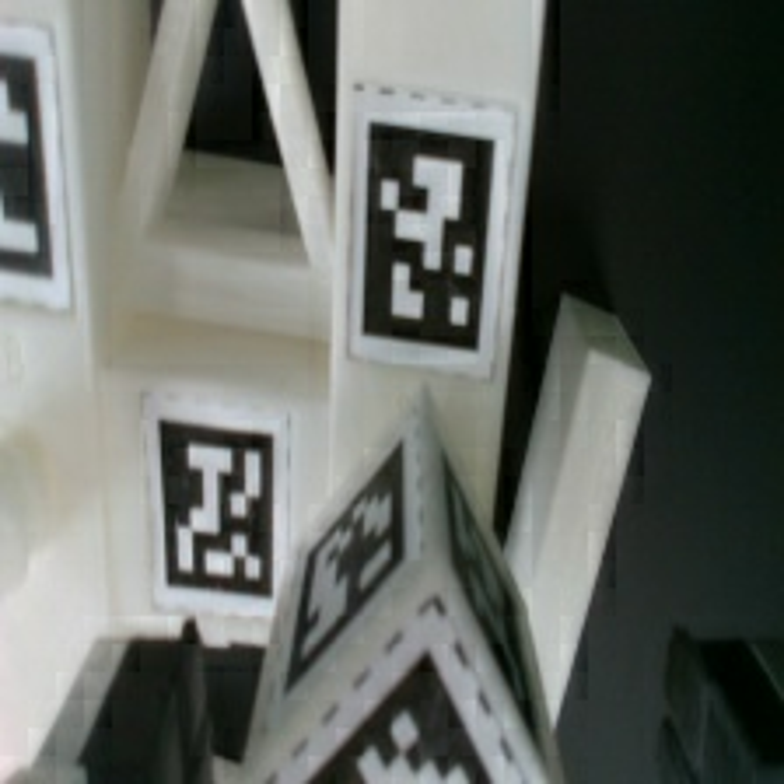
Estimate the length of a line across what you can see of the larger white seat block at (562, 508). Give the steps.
Physical span ≈ 3.5 cm
Opposite edges: (520, 499), (612, 520)
Span in pixels = √((612 - 520)² + (520 - 499)²) = 94 px
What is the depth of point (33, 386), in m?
0.096
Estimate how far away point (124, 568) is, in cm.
10.6
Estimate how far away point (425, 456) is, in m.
0.080
